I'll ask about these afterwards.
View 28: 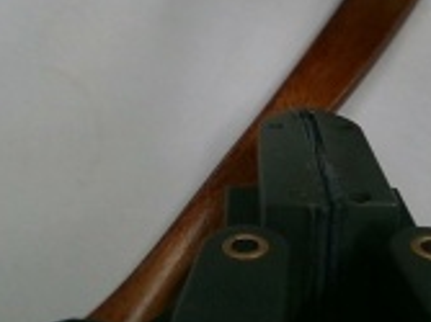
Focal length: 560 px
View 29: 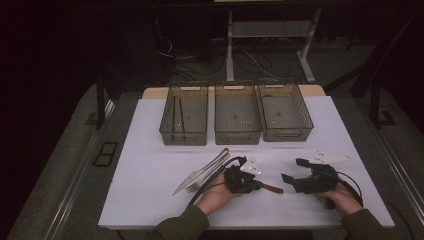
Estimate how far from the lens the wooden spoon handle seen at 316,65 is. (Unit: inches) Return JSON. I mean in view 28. {"answer_in": 4.8}
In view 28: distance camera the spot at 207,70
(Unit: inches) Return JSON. {"answer_in": 5.0}
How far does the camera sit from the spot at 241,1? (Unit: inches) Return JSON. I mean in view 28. {"answer_in": 5.3}
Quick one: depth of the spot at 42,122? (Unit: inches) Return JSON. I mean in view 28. {"answer_in": 4.8}
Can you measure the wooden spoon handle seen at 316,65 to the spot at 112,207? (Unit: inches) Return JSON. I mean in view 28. {"answer_in": 2.1}
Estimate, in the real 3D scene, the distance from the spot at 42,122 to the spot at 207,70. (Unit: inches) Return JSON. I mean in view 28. {"answer_in": 1.5}
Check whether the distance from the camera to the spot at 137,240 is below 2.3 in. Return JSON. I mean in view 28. {"answer": false}
